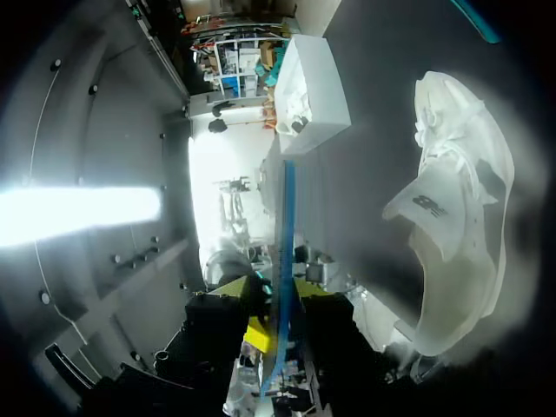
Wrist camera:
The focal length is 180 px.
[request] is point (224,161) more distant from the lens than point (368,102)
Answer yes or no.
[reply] Yes
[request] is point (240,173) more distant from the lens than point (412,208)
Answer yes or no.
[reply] Yes
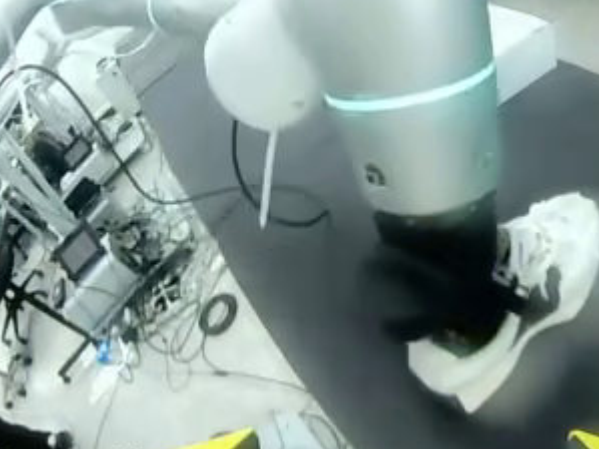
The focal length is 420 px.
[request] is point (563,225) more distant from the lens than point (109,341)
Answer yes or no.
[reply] No
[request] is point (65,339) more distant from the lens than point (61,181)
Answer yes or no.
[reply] No
